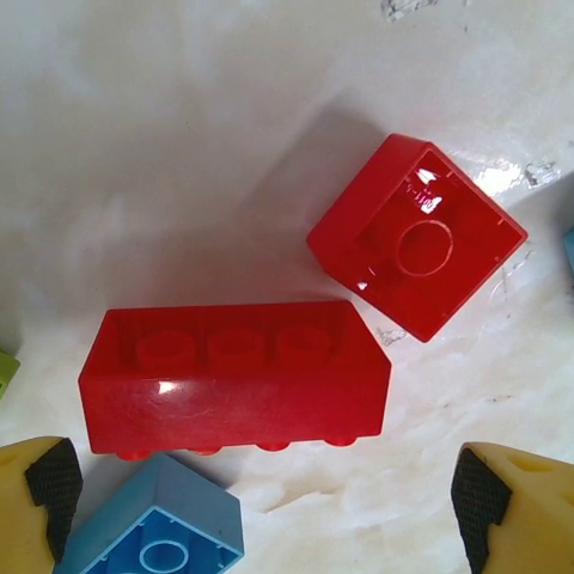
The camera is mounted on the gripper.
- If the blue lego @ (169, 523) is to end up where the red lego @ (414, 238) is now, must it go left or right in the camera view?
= right
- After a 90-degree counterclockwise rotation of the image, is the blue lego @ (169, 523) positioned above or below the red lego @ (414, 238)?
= below
